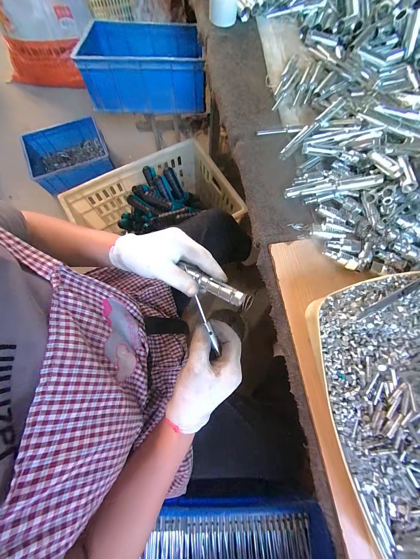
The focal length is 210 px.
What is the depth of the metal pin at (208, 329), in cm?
28.4
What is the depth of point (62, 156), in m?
0.935
